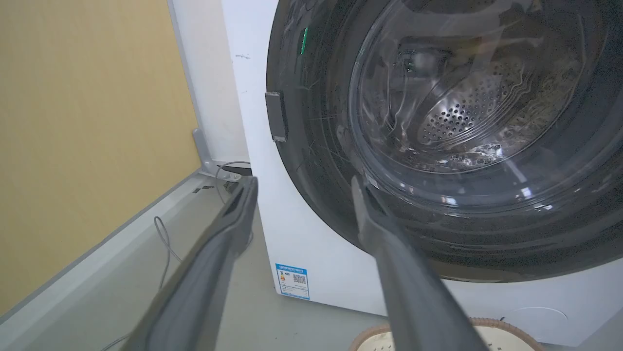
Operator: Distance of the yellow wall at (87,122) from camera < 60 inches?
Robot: Yes.
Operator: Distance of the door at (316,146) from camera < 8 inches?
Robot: No.
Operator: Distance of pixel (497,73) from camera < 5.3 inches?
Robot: No.
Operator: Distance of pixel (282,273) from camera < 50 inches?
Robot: Yes.
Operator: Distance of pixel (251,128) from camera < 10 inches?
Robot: No.
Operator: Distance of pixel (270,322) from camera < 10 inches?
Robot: No.
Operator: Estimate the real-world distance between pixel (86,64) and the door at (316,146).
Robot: The segment joining pixel (86,64) and the door at (316,146) has a length of 27 inches.
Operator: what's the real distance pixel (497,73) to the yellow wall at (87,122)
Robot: Pixel (497,73) and the yellow wall at (87,122) are 35 inches apart.
